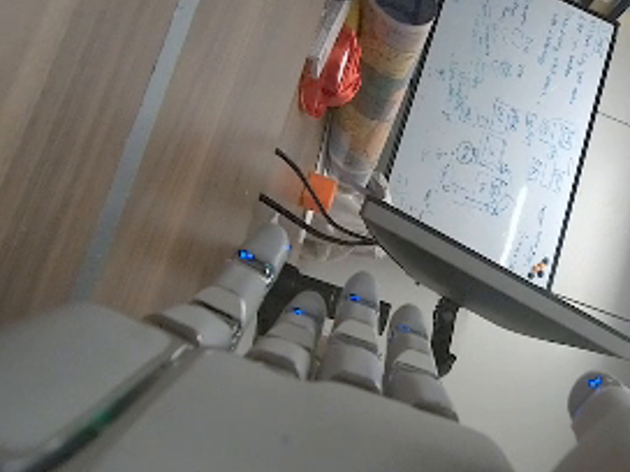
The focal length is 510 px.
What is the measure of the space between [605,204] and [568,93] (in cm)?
54.3

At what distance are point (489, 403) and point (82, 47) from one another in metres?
2.21

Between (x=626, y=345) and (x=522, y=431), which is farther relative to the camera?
(x=522, y=431)

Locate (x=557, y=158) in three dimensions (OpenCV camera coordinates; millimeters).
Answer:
(1002, -305, 1976)

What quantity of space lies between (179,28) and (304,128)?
56.4 centimetres

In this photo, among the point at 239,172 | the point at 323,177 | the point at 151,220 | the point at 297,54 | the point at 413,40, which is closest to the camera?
the point at 151,220

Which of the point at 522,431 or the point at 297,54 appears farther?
the point at 522,431

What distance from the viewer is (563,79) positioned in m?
2.01

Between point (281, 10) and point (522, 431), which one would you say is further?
point (522, 431)

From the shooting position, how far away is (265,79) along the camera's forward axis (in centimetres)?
43.6

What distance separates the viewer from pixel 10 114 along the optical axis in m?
0.20

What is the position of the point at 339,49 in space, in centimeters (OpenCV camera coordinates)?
(4.0, -23.8, 73.8)

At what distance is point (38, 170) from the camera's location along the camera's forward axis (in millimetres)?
215

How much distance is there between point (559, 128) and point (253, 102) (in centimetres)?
191.5

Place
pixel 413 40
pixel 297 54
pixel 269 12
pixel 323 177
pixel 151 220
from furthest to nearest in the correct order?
pixel 323 177
pixel 413 40
pixel 297 54
pixel 269 12
pixel 151 220

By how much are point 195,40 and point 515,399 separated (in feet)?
7.15

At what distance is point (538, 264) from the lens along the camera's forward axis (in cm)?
193.4

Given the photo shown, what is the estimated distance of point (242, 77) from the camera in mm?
386

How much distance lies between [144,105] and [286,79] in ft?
0.81

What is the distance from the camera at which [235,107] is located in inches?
15.46

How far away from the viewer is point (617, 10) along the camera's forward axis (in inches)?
82.66

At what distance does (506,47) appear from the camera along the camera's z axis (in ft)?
6.71

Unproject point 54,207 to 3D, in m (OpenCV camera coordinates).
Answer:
(-0.094, -0.009, 0.231)
